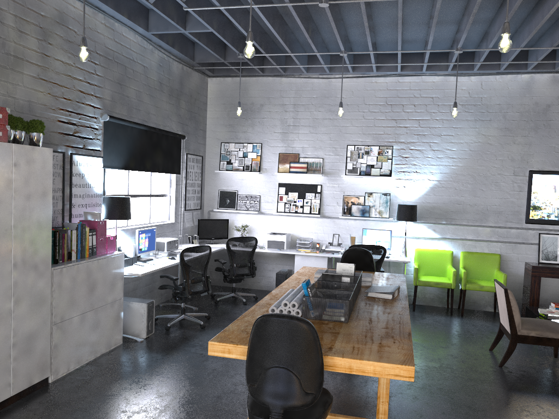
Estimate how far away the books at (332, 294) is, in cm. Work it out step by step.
Endpoints: (317, 292), (351, 295)
Real span ~ 25.8 cm
Span in the image = sqrt((351 - 317)**2 + (295 - 292)**2) = 34 px
Focal length ~ 480 px
Distance from the camera = focal length * real span / span in the image = 480 * 25.8 / 34 = 364.2 cm
